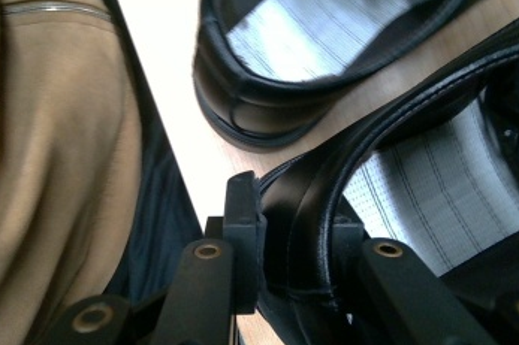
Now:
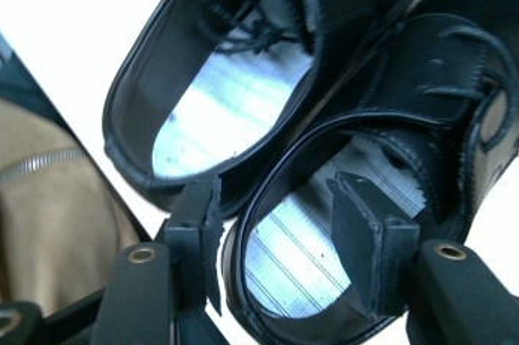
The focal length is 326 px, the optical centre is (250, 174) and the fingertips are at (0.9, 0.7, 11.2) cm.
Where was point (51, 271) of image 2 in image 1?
[50, 122]
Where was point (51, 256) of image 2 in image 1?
[53, 107]
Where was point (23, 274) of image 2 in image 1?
[20, 116]
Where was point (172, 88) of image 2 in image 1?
out of view
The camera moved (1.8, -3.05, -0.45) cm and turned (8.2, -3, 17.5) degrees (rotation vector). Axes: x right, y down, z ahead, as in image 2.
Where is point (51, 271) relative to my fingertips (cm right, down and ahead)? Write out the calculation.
Same point in image 1: (50, 122)
Lens distortion: small
With the camera's turn undone = (50, 122) rotated by (-8.2, 3, -17.5) degrees = (73, 227)
Parallax in y = 227 − 271 = -44 px
Pixels from centre = 227 − 174 = 53 px
Depth = (focal length × move down − pixels from centre × move ahead) ÷ parallax = (326 × (-3.05) − 53 × (-0.45)) ÷ (-44) = (-994.3 − (-23.85)) ÷ (-44) = -970.45 ÷ (-44) = 22.1 cm
Right of the camera ≈ -13.7 cm
Down from the camera ≈ 6.6 cm
Offset = (right, down, depth) − fingertips = (-13.7, 6.6, 22.1) − (0.9, 0.7, 11.2) = (-14.6, 5.9, 10.9) cm
If I closed now, would that point be between the fingertips? no
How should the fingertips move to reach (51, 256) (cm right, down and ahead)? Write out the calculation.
Same point in image 1: (53, 107)
Lens distortion: small
With the camera's turn undone = (53, 107) rotated by (-8.2, 3, -17.5) degrees = (73, 212)
Parallax in y = 212 − 256 = -44 px
Pixels from centre = 212 − 174 = 38 px
Depth = (focal length × move down − pixels from centre × move ahead) ÷ parallax = (326 × (-3.05) − 38 × (-0.45)) ÷ (-44) = (-994.3 − (-17.1)) ÷ (-44) = -977.2 ÷ (-44) = 22.2 cm
Right of the camera = (x − centre x) × depth ÷ focal length = (51 − 250) × 22.2 ÷ 326 = -13.6 cm
Down from the camera = (y − centre y) × depth ÷ focal length = (256 − 174) × 22.2 ÷ 326 = 5.6 cm
Offset = (right, down, depth) − fingertips = (-13.6, 5.6, 22.2) − (0.9, 0.7, 11.2) = (-14.5, 4.9, 11.0) cm
If I closed now, would that point be between the fingertips? no
